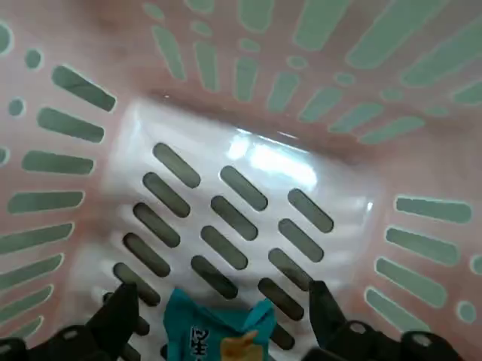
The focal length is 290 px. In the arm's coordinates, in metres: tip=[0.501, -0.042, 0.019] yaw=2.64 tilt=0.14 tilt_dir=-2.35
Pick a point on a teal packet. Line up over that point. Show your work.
Teal packet: at (219, 327)
Spot straight below the gripper: (226, 275)
Offset right in the picture ≈ -0.003 m
Offset up in the picture ≈ -0.014 m
Picture right, in the arm's axes = (cos(yaw), sin(yaw)) = (cos(2.64), sin(2.64)) = (-0.877, 0.481)
Picture up, in the arm's axes = (-sin(yaw), cos(yaw)) = (-0.481, -0.877)
Move = offset right × picture right + offset up × picture up = -0.003 × (-0.877, 0.481) + (-0.014) × (-0.481, -0.877) = (0.009, 0.011) m
Target = tip + move = (0.501, -0.042) + (0.009, 0.011) = (0.510, -0.031) m
Distance to move = √(0.009² + 0.011²) = 0.014 m
Lined up already (within 0.02 m)? 0.014 < 0.02, so yes
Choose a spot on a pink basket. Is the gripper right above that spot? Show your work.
Pink basket: at (248, 154)
Spot straight below the gripper: (226, 275)
Offset right in the picture ≈ 0.013 m
Offset up in the picture ≈ 0.070 m
Picture right, in the arm's axes = (cos(yaw), sin(yaw)) = (cos(2.64), sin(2.64)) = (-0.877, 0.481)
Picture up, in the arm's axes = (-sin(yaw), cos(yaw)) = (-0.481, -0.877)
Move = offset right × picture right + offset up × picture up = 0.013 × (-0.877, 0.481) + 0.070 × (-0.481, -0.877) = (-0.045, -0.055) m
Target = tip + move = (0.501, -0.042) + (-0.045, -0.055) = (0.456, -0.097) m
Distance to move = √((-0.045)² + (-0.055)²) = 0.071 m
Lined up (within 0.02 m)? 0.071 ≥ 0.02, so no
